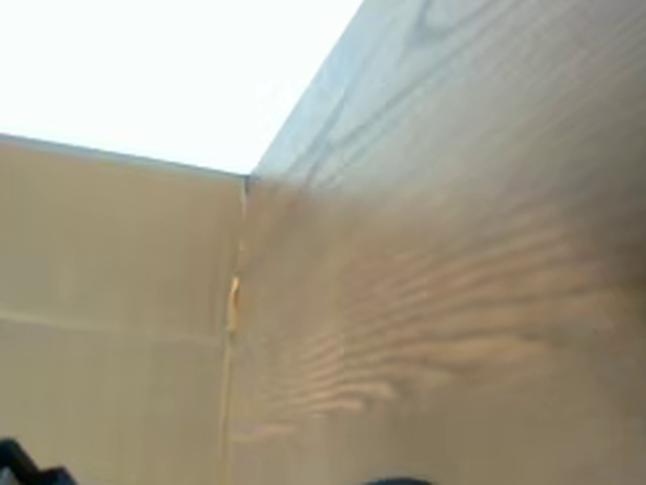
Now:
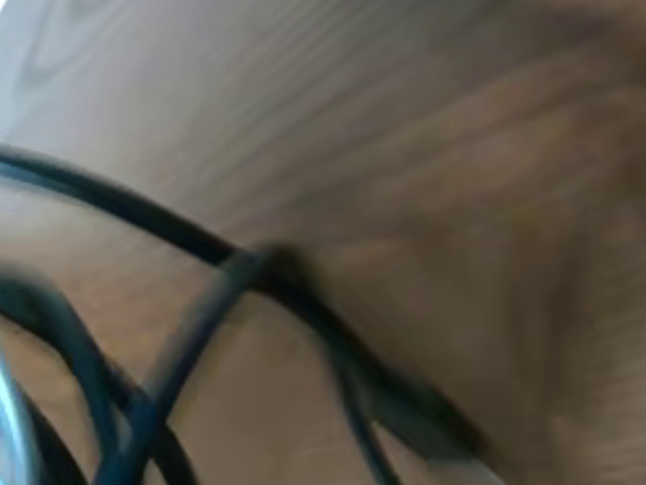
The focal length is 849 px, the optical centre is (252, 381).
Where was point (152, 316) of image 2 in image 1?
[573, 290]
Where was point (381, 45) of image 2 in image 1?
out of view
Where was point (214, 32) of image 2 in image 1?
out of view
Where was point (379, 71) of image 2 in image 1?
out of view
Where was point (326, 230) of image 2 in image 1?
out of view
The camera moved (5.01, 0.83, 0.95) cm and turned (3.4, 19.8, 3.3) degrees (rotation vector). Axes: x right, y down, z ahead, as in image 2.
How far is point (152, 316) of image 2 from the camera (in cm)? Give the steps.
Match in image 1: (573, 290)
Lens distortion: small
Without the rotation = (573, 290) rotated by (-3.4, -19.8, -3.3) degrees = (261, 336)
Parallax in x = 261 - 152 = 109 px
Pixels from centre = 261 - 252 = 9 px
Depth = (focal length × move right - pixels from centre × move ahead) / parallax = (849 × 5.01 - 9 × 0.95) / 109 = (4253.49 - 8.55) / 109 = 4244.94 / 109 = 38.9 cm
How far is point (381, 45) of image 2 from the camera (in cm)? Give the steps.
Match in image 1: out of view, so can't triangulate
Depth by eye ≈ 26.4 cm
